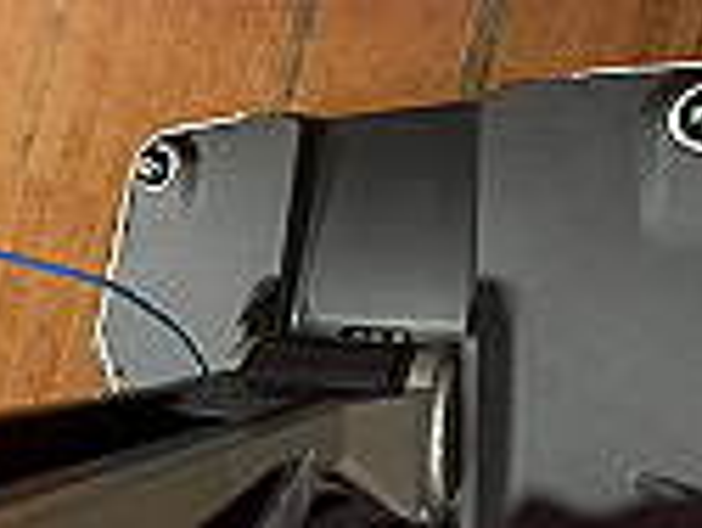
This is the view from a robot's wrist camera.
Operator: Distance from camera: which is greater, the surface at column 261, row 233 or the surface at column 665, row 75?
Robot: surface at column 261, row 233
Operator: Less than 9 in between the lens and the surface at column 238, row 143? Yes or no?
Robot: No
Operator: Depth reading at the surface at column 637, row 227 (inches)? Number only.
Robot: 14.5
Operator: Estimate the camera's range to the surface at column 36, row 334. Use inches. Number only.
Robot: 43.3
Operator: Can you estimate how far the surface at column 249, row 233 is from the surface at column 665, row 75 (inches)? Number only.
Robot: 15.4
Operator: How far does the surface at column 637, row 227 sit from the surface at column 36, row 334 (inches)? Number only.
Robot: 44.9
